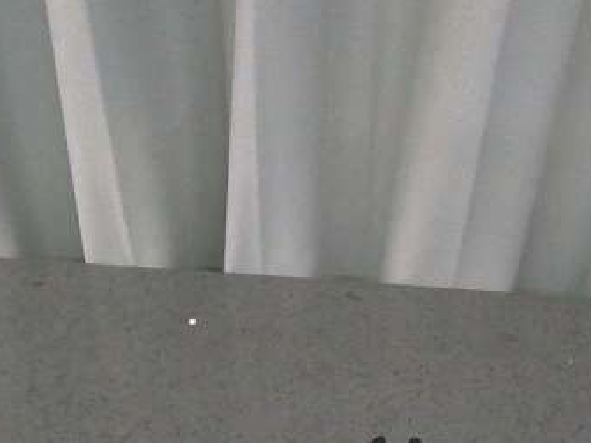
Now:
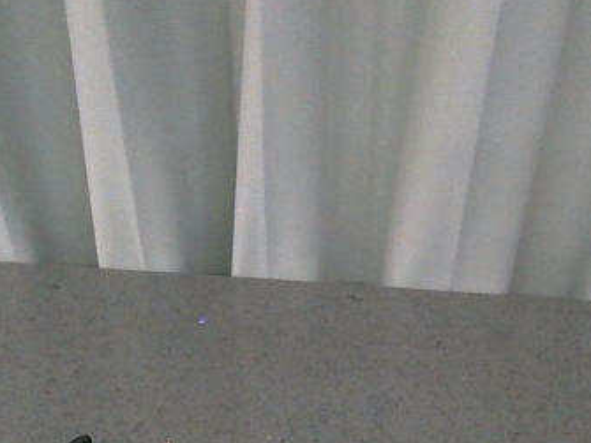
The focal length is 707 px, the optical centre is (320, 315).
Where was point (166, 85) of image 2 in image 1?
[153, 72]
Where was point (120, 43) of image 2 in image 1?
[103, 27]
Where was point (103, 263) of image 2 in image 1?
[89, 258]
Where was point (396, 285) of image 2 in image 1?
[396, 281]
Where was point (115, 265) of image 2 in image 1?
[102, 260]
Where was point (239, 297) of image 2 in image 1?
[231, 295]
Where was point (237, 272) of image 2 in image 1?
[230, 268]
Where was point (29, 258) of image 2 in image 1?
[10, 253]
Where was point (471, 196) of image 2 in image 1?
[476, 191]
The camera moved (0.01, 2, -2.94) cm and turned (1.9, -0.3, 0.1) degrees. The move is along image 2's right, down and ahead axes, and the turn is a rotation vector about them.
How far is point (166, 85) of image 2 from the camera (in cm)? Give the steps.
Match in image 1: (153, 72)
Lens distortion: small
With the camera's turn undone = (153, 72) rotated by (-1.9, 0.3, -0.1) degrees = (158, 98)
Parallax in y = 98 - 85 = 13 px
Pixels from centre = 98 - 315 = -217 px
Depth = (focal length · move down - pixels from centre · move ahead) / parallax = (707 · 2 - (-217) · (-2.94)) / 13 = (1414 - 637.98) / 13 = 776.02 / 13 = 59.7 cm
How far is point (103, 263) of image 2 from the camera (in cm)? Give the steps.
Match in image 1: (89, 258)
Lens distortion: small
With the camera's turn undone = (89, 258) rotated by (-1.9, 0.3, -0.1) degrees = (93, 282)
Parallax in y = 282 - 263 = 19 px
Pixels from centre = 282 - 315 = -33 px
Depth = (focal length · move down - pixels from centre · move ahead) / parallax = (707 · 2 - (-33) · (-2.94)) / 19 = (1414 - 97.02) / 19 = 1316.98 / 19 = 69.3 cm
